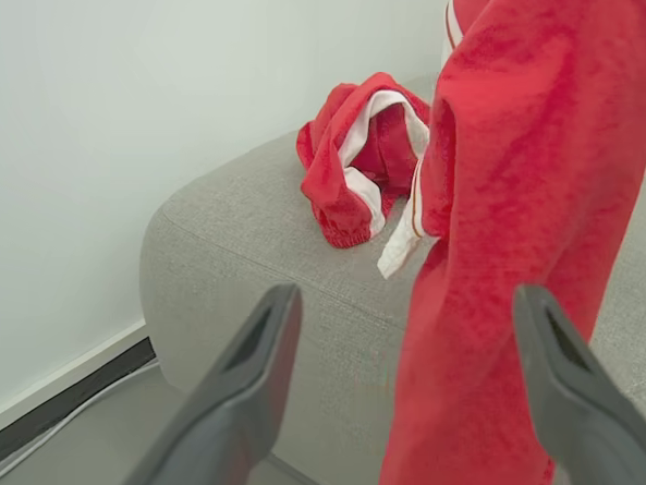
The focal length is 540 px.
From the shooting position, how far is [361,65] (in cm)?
93.9

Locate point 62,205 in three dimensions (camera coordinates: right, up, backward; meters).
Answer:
(-0.286, 0.040, -0.624)

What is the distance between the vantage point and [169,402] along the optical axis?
70.4cm

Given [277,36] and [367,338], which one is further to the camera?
[277,36]

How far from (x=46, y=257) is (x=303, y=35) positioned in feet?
1.513

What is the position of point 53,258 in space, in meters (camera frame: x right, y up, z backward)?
(-0.302, -0.020, -0.635)

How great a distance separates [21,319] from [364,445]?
436 millimetres

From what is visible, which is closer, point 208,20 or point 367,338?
point 367,338

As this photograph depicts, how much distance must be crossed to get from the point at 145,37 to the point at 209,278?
0.322 m

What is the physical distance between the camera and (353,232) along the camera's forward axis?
1.372 feet

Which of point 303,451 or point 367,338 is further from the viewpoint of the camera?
point 303,451

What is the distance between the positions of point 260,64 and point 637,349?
2.021 ft

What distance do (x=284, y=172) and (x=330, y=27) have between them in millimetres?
408

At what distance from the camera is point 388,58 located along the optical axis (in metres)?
0.991

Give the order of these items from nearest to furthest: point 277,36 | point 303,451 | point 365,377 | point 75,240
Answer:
point 365,377 < point 303,451 < point 75,240 < point 277,36

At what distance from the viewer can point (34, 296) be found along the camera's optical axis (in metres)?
0.630

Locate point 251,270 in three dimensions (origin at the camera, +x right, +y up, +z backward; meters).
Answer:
(-0.059, -0.024, -0.451)

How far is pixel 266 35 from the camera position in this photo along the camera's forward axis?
2.479ft

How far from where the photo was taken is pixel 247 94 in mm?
769

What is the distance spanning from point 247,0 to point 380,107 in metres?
0.416

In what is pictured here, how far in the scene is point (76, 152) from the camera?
0.619 meters

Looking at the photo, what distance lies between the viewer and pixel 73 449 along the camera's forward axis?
0.646m

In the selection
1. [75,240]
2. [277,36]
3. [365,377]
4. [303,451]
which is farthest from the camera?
[277,36]
